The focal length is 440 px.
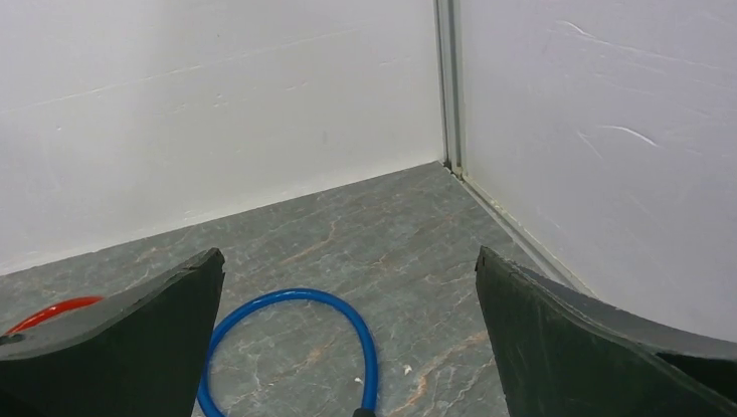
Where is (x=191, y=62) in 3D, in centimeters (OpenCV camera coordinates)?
(-25.2, -20.8, 60.6)

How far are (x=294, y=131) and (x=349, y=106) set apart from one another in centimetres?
9.7

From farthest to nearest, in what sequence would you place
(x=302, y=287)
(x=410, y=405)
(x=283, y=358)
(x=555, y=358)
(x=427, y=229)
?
(x=427, y=229) → (x=302, y=287) → (x=283, y=358) → (x=410, y=405) → (x=555, y=358)

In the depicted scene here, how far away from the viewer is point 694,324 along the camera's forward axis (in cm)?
37.7

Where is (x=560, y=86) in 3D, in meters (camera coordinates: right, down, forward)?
(0.201, -0.128, 0.462)

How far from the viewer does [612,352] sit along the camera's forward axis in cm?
7.4

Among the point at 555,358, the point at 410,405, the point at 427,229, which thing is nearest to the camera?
the point at 555,358

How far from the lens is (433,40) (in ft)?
2.24

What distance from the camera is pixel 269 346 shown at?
457mm

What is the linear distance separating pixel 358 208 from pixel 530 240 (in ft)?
0.81

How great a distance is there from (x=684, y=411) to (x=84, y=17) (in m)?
0.69

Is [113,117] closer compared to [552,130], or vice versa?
[552,130]

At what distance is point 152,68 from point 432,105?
0.43 meters

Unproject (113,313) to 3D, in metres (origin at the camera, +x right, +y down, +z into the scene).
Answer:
(-0.053, 0.022, 0.088)

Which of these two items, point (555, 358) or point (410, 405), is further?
point (410, 405)

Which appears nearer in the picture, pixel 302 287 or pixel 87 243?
pixel 302 287

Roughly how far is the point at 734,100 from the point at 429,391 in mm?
315

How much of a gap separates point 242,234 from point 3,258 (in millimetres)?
393

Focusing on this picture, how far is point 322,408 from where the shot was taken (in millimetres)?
388

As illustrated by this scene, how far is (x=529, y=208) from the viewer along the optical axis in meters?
0.59

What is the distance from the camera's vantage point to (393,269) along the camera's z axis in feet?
1.74

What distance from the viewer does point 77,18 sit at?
1.786 feet

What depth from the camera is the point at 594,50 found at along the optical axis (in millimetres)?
403
